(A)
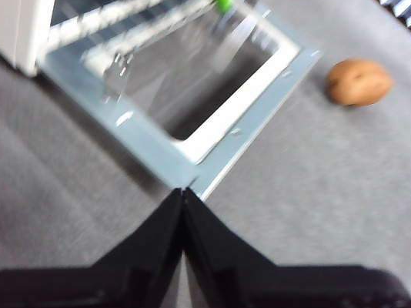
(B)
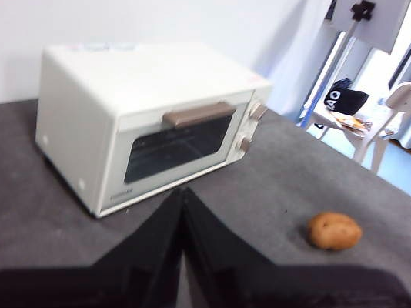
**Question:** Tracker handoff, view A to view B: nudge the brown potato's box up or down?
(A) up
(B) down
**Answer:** B

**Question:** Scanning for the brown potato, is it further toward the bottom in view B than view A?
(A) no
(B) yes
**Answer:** B

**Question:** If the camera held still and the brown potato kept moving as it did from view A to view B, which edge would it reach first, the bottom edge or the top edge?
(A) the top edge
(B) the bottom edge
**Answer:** B

